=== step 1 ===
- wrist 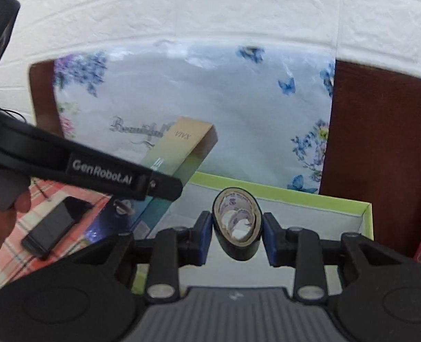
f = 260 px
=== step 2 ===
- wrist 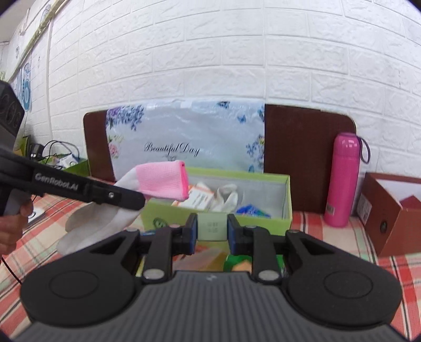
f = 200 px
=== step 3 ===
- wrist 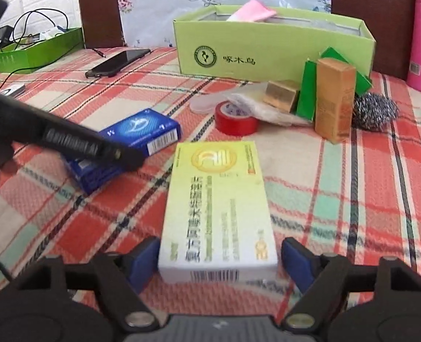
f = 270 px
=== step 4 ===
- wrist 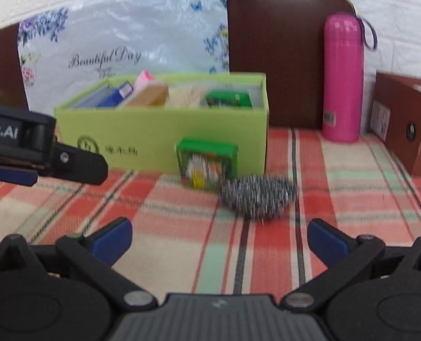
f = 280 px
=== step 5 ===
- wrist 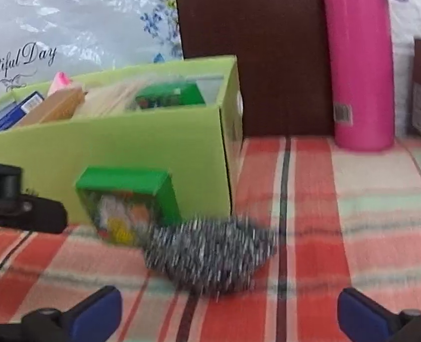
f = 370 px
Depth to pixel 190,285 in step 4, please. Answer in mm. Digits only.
199

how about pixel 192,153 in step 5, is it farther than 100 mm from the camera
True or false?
True

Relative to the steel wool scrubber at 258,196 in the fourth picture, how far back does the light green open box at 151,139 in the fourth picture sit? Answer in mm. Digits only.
66

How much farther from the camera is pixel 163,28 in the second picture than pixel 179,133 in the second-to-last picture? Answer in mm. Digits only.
110

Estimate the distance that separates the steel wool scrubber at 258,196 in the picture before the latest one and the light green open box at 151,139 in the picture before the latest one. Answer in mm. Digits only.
144

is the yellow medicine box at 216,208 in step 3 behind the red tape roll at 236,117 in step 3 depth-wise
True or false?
False

